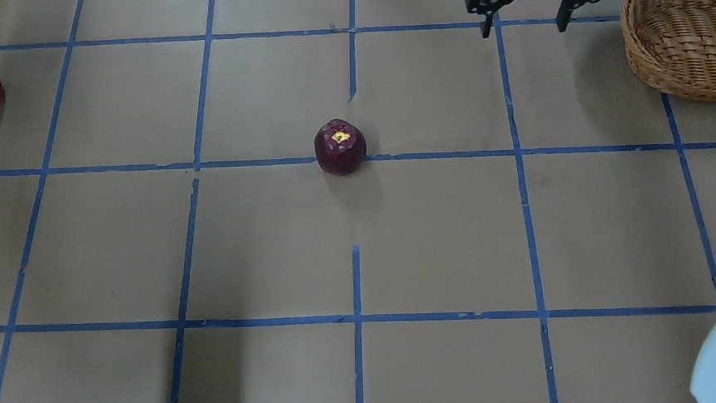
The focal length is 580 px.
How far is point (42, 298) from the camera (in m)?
0.823
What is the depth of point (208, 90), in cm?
94.7
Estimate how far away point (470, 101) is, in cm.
91.3
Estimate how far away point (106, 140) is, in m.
0.921
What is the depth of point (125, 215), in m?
0.866
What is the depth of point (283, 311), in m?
0.794
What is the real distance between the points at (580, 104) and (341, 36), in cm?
39.9
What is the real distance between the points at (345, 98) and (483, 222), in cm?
28.8
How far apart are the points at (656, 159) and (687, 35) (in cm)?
21.9
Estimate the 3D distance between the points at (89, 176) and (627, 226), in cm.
80.0
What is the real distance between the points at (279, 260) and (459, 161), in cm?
30.5
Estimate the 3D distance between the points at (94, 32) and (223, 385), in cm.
63.8
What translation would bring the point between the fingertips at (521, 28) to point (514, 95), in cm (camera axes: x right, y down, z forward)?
5.4, 5.5, 20.8
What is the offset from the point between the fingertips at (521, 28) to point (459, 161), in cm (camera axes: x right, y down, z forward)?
-4.0, 15.8, 16.9
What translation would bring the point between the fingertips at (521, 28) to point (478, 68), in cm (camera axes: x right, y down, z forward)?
0.3, 0.8, 23.7
